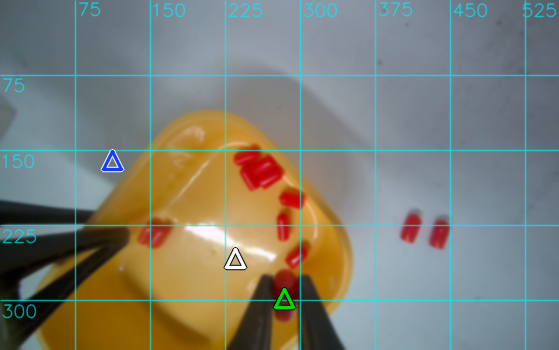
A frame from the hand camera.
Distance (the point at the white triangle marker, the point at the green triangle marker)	12.7 cm
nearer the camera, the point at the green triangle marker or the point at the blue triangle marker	the point at the green triangle marker
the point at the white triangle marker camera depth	19.9 cm
